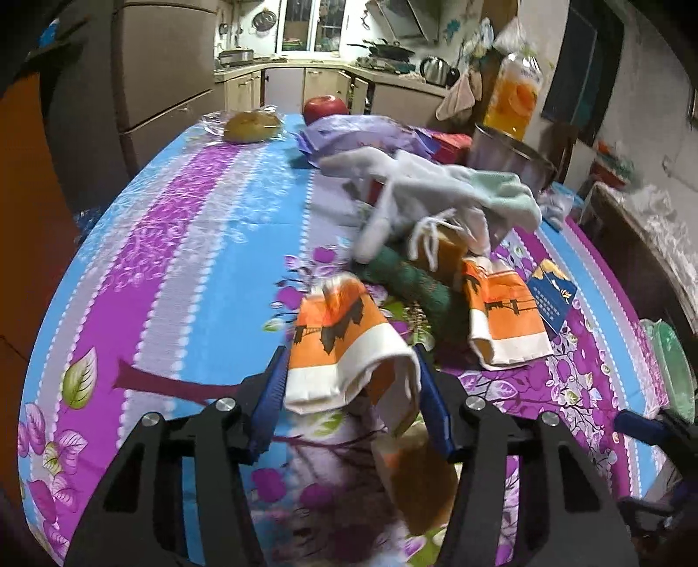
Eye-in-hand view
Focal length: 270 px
### Find the depth of the surface at [329, 147]. Tell me briefly.
The surface at [329, 147] sits about 291 millimeters away.

### distance from camera to the flowered tablecloth @ [174, 261]? Tell me briefly.
Maybe 186 millimeters.

### Checking: how far is the green roll @ [410, 279] from my camera right now? Tell me briefly.
Maybe 179 millimeters.

### Distance between the red apple @ [325, 109] and the surface at [422, 507] please
Tell me briefly.
I get 476 millimeters.

### How far apart are the green roll @ [410, 279] and the flowered tablecloth @ [174, 261] in real space, point to point? Tell me briefly.
roughly 188 millimeters

### Estimate how far from the lens the red apple @ [325, 109] is. Tell me briefly.
The depth is 360 millimeters.

